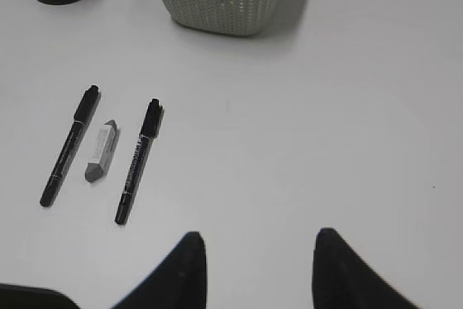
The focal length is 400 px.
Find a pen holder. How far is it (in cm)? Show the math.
Pixel: (240, 14)
Opposite edges: (171, 14), (272, 14)
Size in pixels = 272 - 171 = 101 px
Actual size ≈ 11.7 cm
Distance from the camera = focal length × actual size / size in pixels = 400 × 11.7 / 101 = 46.3 cm
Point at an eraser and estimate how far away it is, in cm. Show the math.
Pixel: (97, 165)
Opposite edges: (93, 181), (113, 120)
Size in pixels = √((113 - 93)² + (181 - 120)²) = 64 px
Actual size ≈ 6.3 cm
Distance from the camera = focal length × actual size / size in pixels = 400 × 6.3 / 64 = 39.4 cm
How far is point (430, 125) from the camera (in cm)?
42.9
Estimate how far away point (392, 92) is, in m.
0.451
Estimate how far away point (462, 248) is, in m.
0.358
